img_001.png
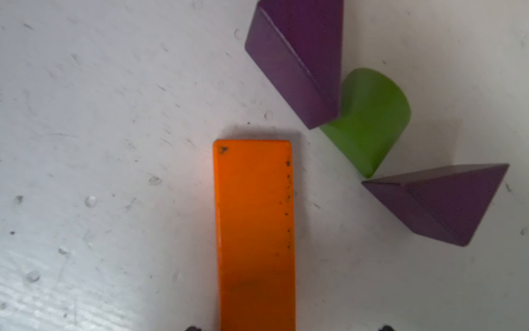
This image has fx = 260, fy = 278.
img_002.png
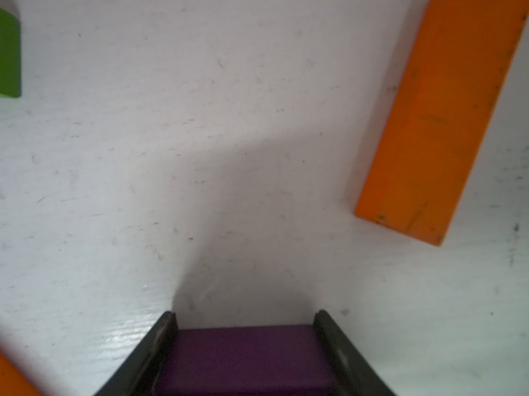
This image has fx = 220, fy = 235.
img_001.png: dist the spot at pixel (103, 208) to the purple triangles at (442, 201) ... 12.8 centimetres.
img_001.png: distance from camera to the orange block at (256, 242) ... 9.7 centimetres.
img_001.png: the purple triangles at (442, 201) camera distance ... 9.8 centimetres.
